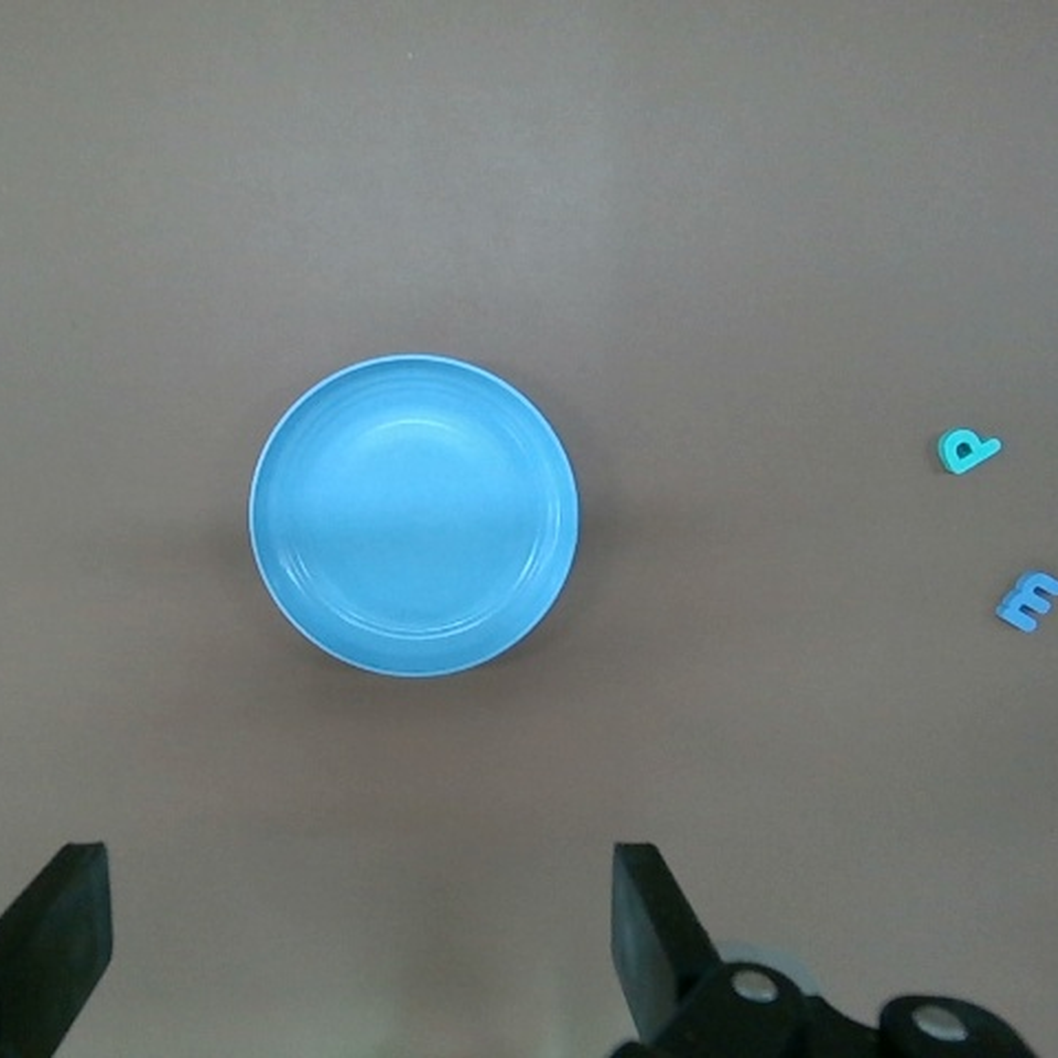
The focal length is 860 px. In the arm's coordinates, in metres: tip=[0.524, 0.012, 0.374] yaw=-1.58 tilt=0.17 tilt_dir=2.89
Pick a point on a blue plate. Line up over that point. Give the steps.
Blue plate: at (413, 505)
Going straight down, the gripper lands at: (424, 485)
Offset right in the picture: about -0.007 m
Offset up in the picture: about -0.012 m
Picture right, in the arm's axes = (cos(yaw), sin(yaw)) = (cos(-1.58), sin(-1.58)) = (-0.009, -1.000)
Picture up, in the arm's axes = (-sin(yaw), cos(yaw)) = (1.000, -0.009)
Move = offset right * picture right + offset up * picture up = -0.007 * (-0.009, -1.000) + (-0.012) * (1.000, -0.009) = (-0.012, 0.007) m
Goal = tip + move = (0.524, 0.012) + (-0.012, 0.007) = (0.512, 0.019) m
Distance to move = sqrt((-0.012)^2 + 0.007^2) = 0.014 m
Lined up to begin with (within 0.02 m)? 0.014 < 0.02, so yes
